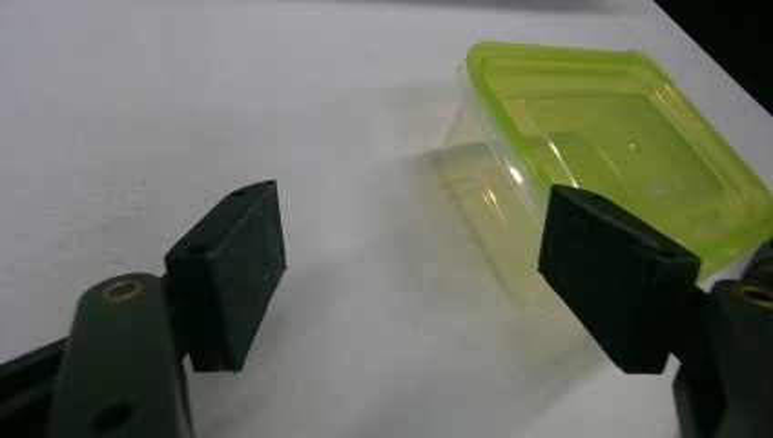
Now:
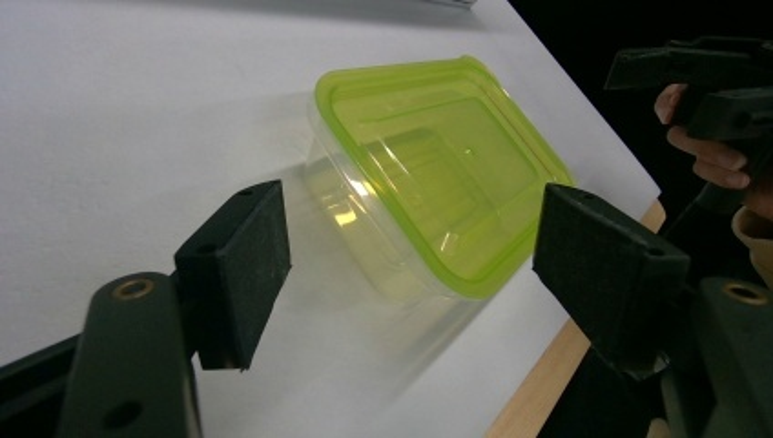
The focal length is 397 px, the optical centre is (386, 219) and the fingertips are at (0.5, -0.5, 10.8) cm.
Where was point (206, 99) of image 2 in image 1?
[344, 85]
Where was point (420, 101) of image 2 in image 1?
[579, 90]
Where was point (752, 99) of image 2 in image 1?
out of view
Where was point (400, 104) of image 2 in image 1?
[557, 91]
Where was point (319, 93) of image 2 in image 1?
[471, 61]
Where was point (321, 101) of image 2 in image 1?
[473, 68]
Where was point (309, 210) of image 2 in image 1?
[443, 199]
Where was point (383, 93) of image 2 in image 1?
[539, 76]
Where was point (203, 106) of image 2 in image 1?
[340, 92]
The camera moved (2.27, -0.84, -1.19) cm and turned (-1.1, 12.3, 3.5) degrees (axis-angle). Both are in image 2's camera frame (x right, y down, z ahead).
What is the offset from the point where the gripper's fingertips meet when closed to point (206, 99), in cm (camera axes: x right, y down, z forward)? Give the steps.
Same point in image 1: (344, 85)
Lens distortion: small
Without the rotation = (344, 85) rotated by (1.1, -12.3, -3.5) degrees = (245, 75)
Disparity in x = 245 − 206 = 39 px
Pixels from centre = 245 − 386 = -141 px
Depth = (focal length × move right − pixels from centre × move ahead) ÷ disparity = (397 × 2.27 − (-141) × (-1.19)) ÷ 39 = (901.19 − 167.79) ÷ 39 = 733.4 ÷ 39 = 18.8 cm
Right of the camera = (x − centre x) × depth ÷ focal length = (206 − 386) × 18.8 ÷ 397 = -8.5 cm
Down from the camera = (y − centre y) × depth ÷ focal length = (99 − 219) × 18.8 ÷ 397 = -5.7 cm
Offset = (right, down, depth) − fingertips = (-8.5, -5.7, 18.8) − (0.5, -0.5, 10.8) = (-9.0, -5.2, 8.0) cm
Between the fingers? no
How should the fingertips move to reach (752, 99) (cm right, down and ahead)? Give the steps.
Same point in image 1: out of view, so can't triangulate
Estimated depth ≈ 20.2 cm
Right of the camera ≈ 18.8 cm
Down from the camera ≈ -6.2 cm
Offset = (right, down, depth) − fingertips = (18.8, -6.2, 20.2) − (0.5, -0.5, 10.8) = (18.3, -5.7, 9.4) cm
Between the fingers? no
